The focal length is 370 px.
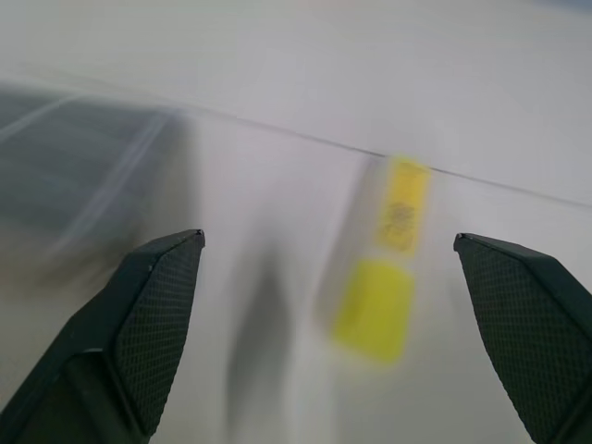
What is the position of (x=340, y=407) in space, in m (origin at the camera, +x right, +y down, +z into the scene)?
(0.017, 0.063, 0.123)

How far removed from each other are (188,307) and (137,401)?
2.8 centimetres

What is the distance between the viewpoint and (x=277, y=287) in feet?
0.498

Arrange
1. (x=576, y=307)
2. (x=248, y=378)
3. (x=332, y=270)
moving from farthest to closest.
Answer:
(x=332, y=270) > (x=248, y=378) > (x=576, y=307)

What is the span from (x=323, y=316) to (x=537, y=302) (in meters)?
0.087

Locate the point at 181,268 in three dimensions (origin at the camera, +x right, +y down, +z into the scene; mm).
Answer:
(-25, 11, 84)

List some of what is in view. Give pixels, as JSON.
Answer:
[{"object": "highlighter", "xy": [384, 278]}]

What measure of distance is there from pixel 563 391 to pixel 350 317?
88 millimetres

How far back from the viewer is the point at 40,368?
0.054 metres

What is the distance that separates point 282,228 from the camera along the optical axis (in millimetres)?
173

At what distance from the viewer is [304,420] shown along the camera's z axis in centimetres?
11.9

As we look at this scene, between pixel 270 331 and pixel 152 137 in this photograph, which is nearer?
pixel 270 331

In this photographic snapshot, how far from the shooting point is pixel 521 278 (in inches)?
2.86

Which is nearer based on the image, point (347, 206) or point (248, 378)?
point (248, 378)

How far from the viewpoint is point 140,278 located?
0.217 feet

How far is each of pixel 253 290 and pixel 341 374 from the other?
46 mm

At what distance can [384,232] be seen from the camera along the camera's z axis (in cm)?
17.6

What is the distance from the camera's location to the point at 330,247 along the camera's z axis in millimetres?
168
